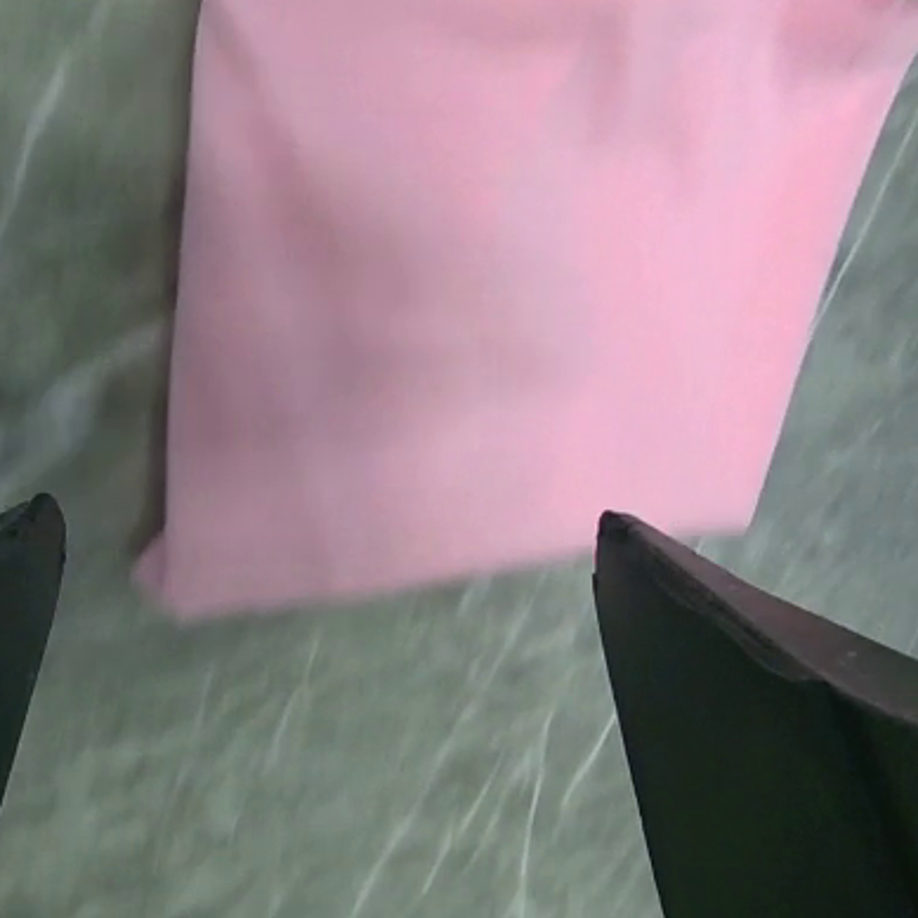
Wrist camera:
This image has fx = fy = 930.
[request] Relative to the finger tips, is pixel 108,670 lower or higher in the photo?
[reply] Lower.
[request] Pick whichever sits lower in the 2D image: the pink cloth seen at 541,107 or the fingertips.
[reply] The fingertips.
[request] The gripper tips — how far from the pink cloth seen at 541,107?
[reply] Roughly 141 mm.
